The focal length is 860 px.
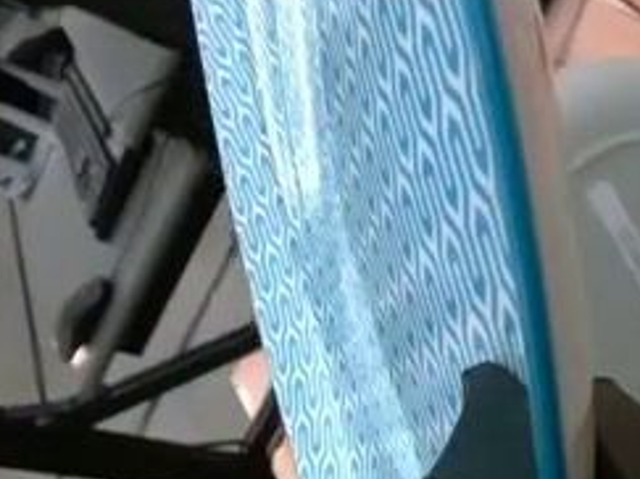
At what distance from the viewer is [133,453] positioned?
782 millimetres

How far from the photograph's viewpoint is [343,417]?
0.593 ft

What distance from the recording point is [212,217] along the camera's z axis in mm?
1089

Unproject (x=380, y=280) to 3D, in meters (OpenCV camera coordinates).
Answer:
(0.012, 0.007, 0.157)

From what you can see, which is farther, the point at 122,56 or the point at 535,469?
the point at 122,56

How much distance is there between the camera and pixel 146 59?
107.1 centimetres

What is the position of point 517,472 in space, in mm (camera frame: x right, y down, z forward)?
(18, 21, 74)

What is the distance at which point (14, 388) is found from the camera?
3479mm

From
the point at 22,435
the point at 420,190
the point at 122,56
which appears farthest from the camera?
the point at 122,56

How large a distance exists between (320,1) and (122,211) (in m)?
1.04

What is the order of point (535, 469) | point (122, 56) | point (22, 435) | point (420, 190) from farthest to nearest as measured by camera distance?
1. point (122, 56)
2. point (22, 435)
3. point (420, 190)
4. point (535, 469)

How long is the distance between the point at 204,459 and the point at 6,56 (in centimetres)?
292.0

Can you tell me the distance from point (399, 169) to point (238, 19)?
84 millimetres

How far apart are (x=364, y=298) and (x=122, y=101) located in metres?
1.01

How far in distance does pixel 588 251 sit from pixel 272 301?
20.9 cm

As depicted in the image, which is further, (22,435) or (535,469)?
(22,435)

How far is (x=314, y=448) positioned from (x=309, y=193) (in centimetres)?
5.8

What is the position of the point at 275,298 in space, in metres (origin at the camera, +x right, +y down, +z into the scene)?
(-0.010, 0.015, 0.215)

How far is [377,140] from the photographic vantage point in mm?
151

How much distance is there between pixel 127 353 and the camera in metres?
1.10

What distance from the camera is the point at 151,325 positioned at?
109.8 centimetres

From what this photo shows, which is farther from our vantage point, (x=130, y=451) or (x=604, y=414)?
(x=130, y=451)

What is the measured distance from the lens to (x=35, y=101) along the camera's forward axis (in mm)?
3420
